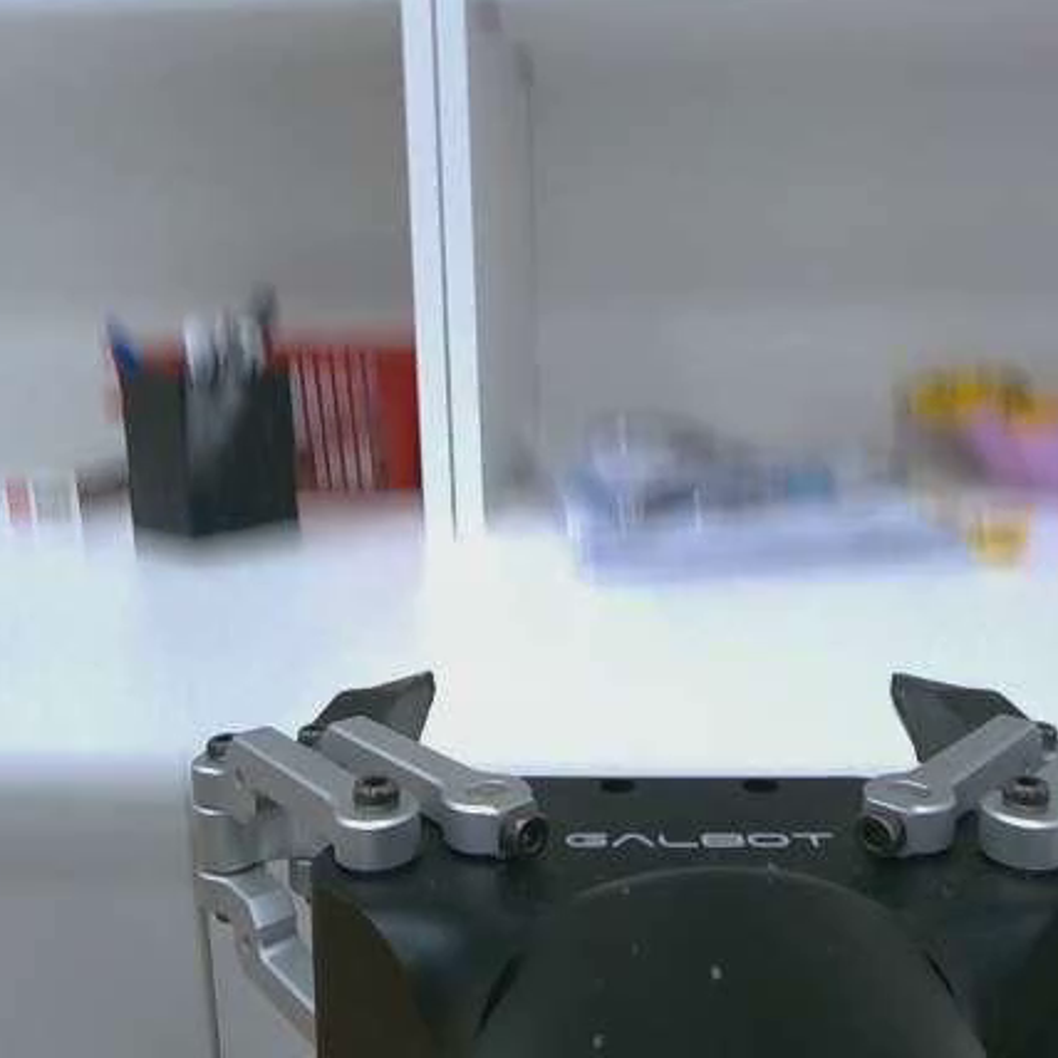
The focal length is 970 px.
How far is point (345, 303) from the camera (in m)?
0.819
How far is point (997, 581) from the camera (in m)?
0.474
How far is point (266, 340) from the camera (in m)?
0.603
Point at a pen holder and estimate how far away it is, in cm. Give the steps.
Pixel: (209, 444)
Edge pixels: (127, 455), (292, 448)
Size in pixels = √((292 − 127)² + (455 − 448)²) = 165 px
True size ≈ 9.7 cm
Distance from the camera = focal length × true size / size in pixels = 970 × 9.7 / 165 = 57.0 cm
